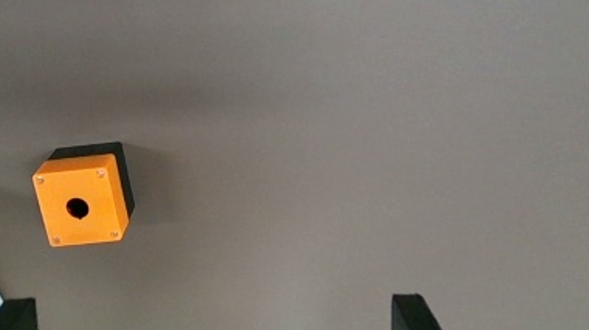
Wider than 4 centimeters? I mean the orange box at (81, 185). Return a boolean.
=> True
